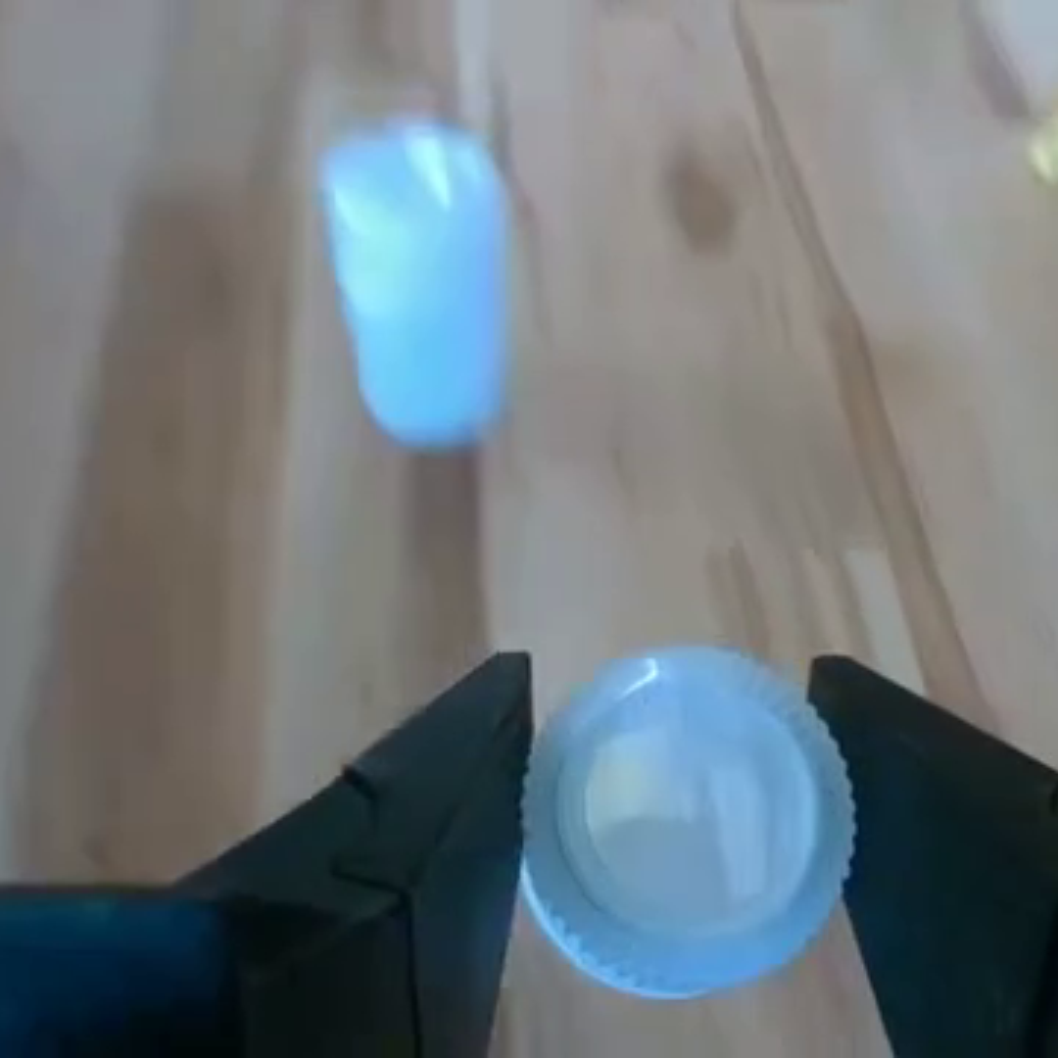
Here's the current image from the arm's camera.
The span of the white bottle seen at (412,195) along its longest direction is 6.8 cm.
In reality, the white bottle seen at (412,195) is 3.2 cm wide.
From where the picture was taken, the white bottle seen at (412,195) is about 17.1 cm away.
